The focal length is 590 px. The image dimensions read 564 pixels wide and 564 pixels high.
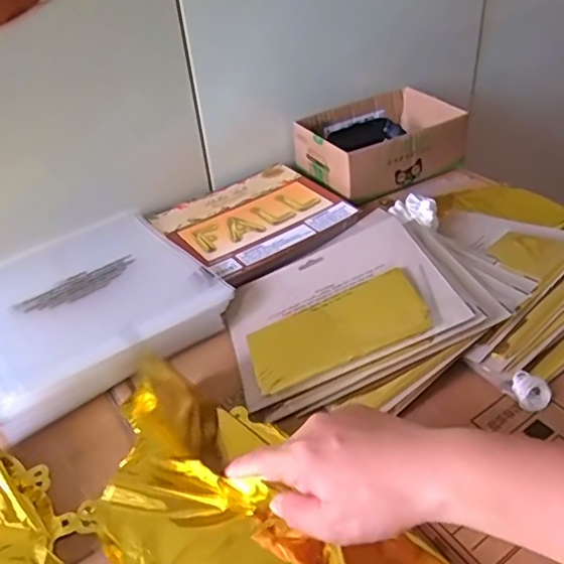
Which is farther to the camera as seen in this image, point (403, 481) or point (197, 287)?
point (197, 287)

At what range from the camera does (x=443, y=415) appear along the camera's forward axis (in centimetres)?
46.4

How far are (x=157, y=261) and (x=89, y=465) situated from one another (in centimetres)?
23.2

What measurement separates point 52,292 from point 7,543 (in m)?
0.269

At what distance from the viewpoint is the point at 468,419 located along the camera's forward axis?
0.461 meters

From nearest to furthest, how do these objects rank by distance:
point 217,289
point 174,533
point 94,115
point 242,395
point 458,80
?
point 174,533
point 242,395
point 217,289
point 94,115
point 458,80

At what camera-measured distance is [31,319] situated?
56.5 centimetres

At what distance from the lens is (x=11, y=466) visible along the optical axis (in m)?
0.462

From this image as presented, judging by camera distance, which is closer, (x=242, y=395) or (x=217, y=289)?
(x=242, y=395)

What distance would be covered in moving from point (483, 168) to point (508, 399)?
43.36 inches

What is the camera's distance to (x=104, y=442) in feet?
1.570

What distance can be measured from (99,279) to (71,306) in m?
0.044

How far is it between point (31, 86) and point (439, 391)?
59.3cm

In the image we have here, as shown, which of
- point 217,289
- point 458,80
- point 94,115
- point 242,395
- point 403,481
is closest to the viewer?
point 403,481

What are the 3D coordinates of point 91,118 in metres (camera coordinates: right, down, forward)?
(-0.239, -0.205, 0.736)

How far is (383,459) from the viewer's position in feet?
1.076

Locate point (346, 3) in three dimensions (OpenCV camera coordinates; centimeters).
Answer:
(9.9, -42.6, 89.8)

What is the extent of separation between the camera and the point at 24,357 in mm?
526

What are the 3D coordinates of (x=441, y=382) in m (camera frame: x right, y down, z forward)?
(0.131, 0.082, 0.481)

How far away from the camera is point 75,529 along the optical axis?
407 millimetres

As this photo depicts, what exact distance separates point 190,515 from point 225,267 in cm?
26.8

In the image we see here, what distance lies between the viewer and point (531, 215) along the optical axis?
26.32 inches

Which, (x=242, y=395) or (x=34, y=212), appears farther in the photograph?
(x=34, y=212)
